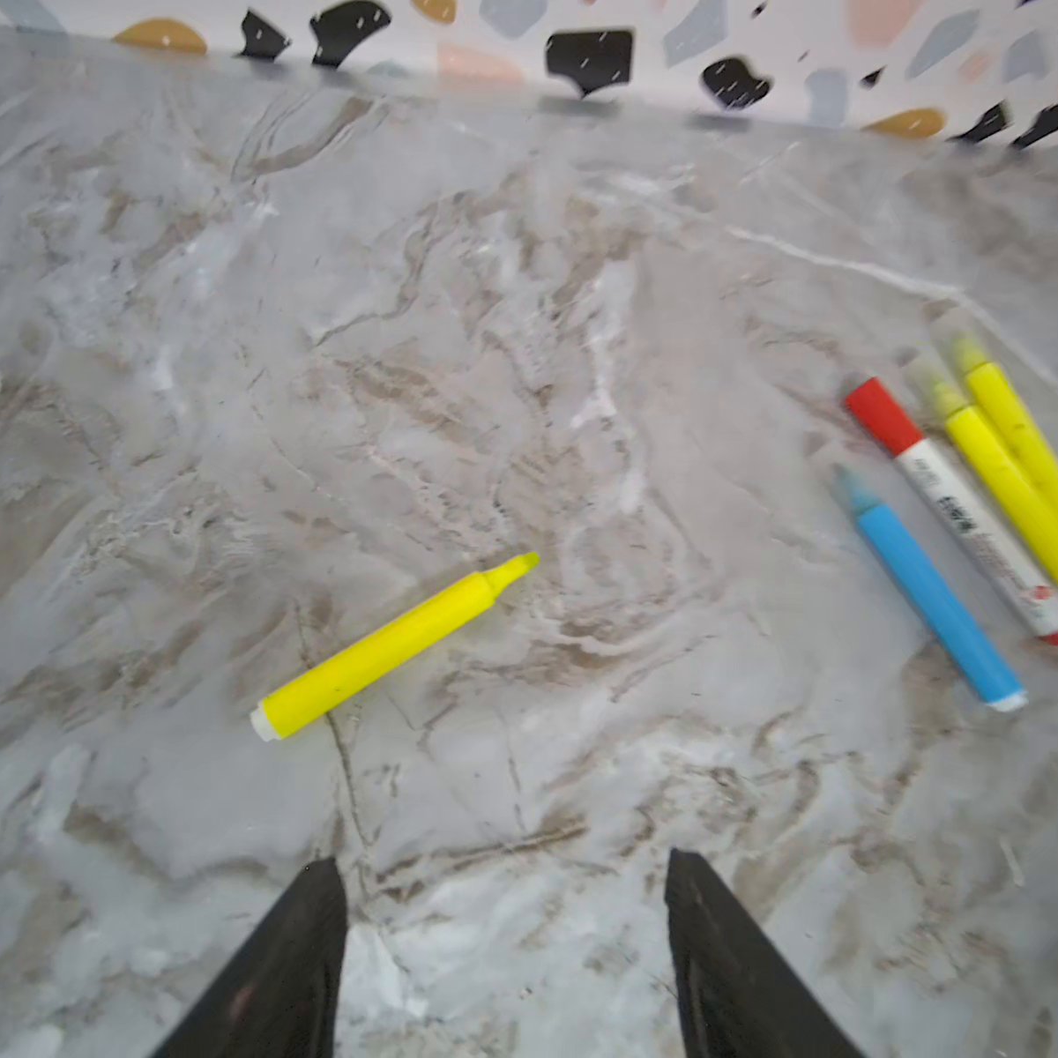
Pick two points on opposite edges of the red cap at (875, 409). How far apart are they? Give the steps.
True span ≈ 3.8 cm
Endpoints: (857, 387), (909, 449)
Apparent span = √((909 − 857)² + (449 − 387)²) = 81 px
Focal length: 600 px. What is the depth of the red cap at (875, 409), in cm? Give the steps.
Distance from the camera = focal length × true span / apparent span = 600 × 3.8 / 81 = 28.1 cm
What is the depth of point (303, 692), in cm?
21.6
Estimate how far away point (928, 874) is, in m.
0.238
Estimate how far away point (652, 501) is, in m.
0.278
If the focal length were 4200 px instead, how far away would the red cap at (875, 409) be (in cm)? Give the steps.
Distance from the camera = focal length × true span / apparent span = 4200 × 3.8 / 81 = 197.0 cm
